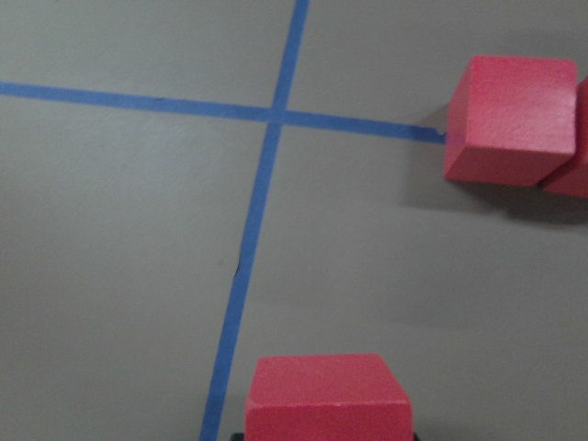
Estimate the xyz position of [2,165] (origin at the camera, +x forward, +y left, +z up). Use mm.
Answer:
(290, 199, 39)

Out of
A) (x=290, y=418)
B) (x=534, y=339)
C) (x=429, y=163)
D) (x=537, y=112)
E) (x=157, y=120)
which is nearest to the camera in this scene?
(x=290, y=418)

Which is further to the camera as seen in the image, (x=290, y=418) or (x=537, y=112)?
(x=537, y=112)

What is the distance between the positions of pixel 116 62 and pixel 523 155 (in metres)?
0.265

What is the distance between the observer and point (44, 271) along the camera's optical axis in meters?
0.271

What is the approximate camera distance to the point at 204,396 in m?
0.245

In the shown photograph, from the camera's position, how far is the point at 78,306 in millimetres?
264

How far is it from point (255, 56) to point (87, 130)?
0.408 ft

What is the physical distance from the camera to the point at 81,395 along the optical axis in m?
0.253

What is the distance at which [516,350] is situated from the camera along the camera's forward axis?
0.757 ft

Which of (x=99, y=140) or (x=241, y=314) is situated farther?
(x=99, y=140)

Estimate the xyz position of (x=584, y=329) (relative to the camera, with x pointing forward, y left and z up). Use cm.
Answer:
(22.9, -15.7, -5.8)

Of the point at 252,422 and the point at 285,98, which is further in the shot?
the point at 285,98

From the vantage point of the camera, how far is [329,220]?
25.8cm

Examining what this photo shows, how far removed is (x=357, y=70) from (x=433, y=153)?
7.4cm

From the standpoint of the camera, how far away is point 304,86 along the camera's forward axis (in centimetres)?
27.8

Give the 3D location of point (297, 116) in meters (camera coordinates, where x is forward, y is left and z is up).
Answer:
(0.274, -0.002, 0.068)

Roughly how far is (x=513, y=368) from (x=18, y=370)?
289mm

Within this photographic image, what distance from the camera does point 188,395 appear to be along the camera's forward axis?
24.6 cm

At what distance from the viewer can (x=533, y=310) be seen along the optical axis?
234mm

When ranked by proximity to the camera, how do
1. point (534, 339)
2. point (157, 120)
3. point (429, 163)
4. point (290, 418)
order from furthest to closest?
1. point (157, 120)
2. point (429, 163)
3. point (534, 339)
4. point (290, 418)

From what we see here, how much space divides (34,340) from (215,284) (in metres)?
0.119

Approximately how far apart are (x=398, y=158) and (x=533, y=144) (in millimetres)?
77
